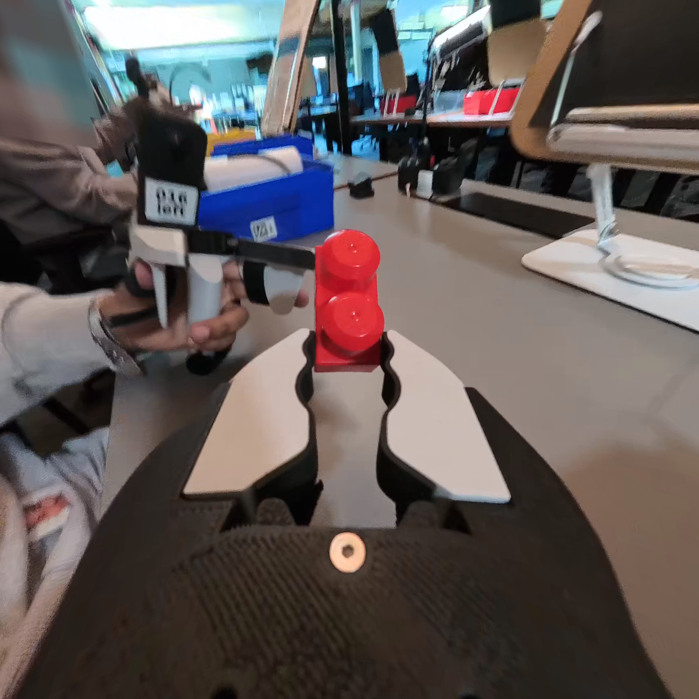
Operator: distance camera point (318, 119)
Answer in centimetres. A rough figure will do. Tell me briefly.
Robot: The distance from the camera to point (318, 119) is 377 cm.
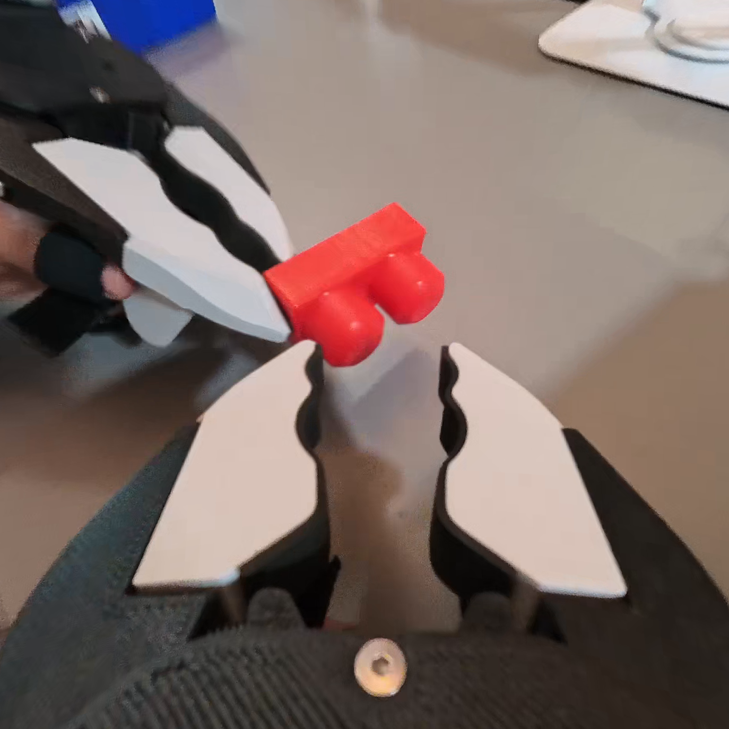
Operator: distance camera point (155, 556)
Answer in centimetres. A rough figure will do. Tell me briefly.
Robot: The distance from the camera to point (155, 556) is 7 cm.
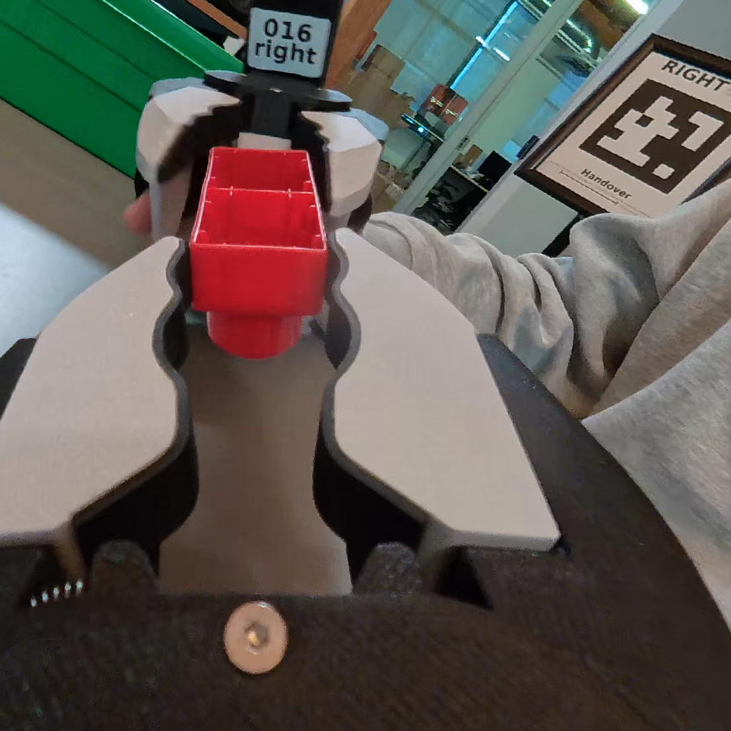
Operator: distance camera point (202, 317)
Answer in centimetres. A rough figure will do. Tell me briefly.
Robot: The distance from the camera to point (202, 317) is 29 cm.
